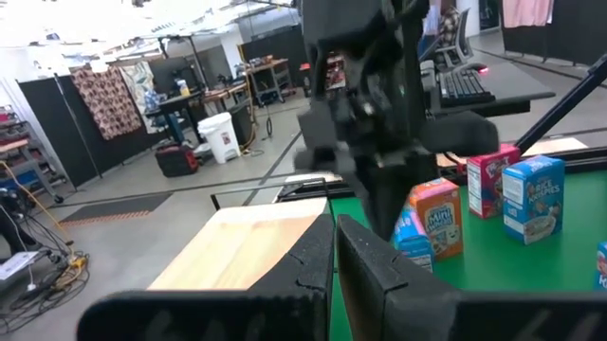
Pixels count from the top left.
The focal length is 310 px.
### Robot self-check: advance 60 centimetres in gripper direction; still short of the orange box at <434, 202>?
nope

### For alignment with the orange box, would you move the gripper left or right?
right

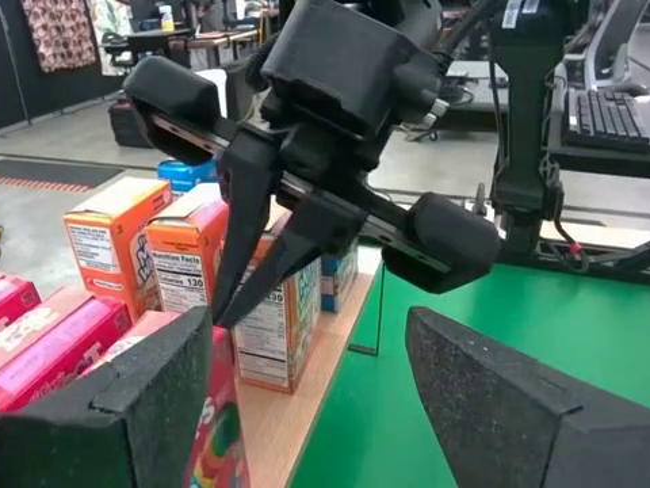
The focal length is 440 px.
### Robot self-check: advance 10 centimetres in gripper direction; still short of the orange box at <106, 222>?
yep

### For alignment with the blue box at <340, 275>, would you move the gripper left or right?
right

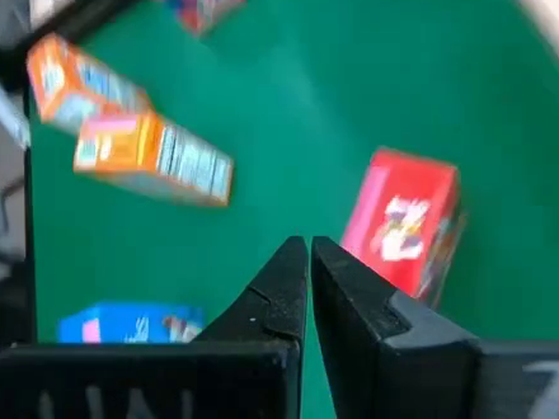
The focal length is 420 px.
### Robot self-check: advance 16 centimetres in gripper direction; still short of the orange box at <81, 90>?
yep

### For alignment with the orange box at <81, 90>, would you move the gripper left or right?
left

